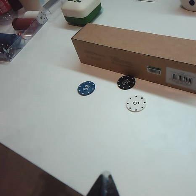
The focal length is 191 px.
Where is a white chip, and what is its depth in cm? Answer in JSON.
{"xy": [136, 103], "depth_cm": 36.5}
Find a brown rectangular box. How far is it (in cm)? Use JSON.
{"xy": [146, 59], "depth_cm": 35.4}
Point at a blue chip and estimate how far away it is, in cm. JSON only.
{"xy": [86, 88], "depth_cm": 41.1}
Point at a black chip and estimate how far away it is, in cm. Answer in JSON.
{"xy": [126, 82], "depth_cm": 40.3}
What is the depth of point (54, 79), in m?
0.448
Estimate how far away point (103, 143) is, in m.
0.327
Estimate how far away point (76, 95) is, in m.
0.406
